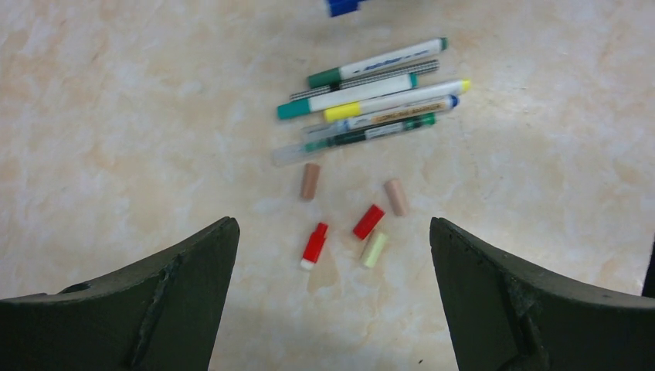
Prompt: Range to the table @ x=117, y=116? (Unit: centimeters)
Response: about 32.6 cm

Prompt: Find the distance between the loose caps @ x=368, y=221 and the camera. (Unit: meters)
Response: about 0.277 m

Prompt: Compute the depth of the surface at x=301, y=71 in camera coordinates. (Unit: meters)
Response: about 0.303 m

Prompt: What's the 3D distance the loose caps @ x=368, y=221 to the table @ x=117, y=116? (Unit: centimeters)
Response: about 26.6 cm

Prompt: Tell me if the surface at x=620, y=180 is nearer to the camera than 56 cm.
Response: yes

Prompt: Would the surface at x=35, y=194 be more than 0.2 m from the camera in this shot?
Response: yes

